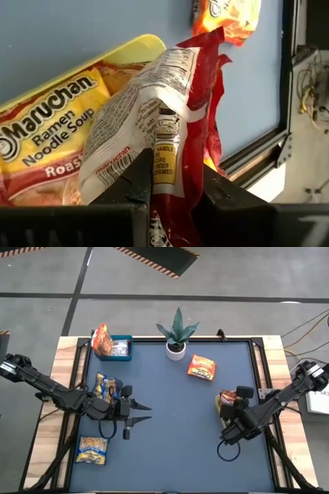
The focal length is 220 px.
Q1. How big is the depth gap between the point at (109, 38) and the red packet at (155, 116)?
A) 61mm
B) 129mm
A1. B) 129mm

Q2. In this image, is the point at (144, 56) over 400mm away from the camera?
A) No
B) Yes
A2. A) No

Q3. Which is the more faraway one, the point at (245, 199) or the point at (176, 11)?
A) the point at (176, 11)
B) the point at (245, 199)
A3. A) the point at (176, 11)

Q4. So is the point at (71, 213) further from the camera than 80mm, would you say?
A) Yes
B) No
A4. B) No

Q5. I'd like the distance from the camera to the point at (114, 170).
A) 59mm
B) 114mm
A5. B) 114mm

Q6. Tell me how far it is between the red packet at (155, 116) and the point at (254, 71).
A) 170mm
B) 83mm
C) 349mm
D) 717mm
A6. C) 349mm

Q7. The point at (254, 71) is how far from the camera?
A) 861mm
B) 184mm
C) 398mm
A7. C) 398mm

